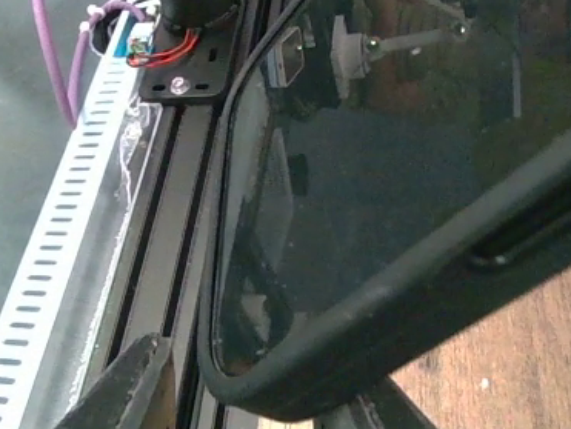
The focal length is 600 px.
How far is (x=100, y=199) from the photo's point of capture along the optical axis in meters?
0.415

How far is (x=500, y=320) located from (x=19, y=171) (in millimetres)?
344

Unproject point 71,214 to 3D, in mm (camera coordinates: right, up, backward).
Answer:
(-149, 0, -410)

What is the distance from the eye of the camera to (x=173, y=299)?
1.214ft

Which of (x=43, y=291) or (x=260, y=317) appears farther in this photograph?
(x=43, y=291)

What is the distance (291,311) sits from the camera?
73mm

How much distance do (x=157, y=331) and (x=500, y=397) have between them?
18.8 cm

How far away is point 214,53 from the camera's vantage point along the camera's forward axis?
1.544 ft

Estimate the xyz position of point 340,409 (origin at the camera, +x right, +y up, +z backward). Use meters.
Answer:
(0.007, -0.024, -0.078)

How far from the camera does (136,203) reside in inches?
16.08

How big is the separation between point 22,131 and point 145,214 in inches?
5.76

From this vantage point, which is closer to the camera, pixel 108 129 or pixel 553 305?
pixel 553 305

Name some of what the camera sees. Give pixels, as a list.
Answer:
- glossy screen (468, 79)

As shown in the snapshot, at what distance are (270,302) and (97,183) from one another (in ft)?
1.215

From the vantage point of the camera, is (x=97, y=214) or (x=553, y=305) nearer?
(x=553, y=305)

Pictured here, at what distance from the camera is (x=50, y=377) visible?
13.80 inches

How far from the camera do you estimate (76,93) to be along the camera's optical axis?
47.5 cm

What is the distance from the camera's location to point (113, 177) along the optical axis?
423 millimetres
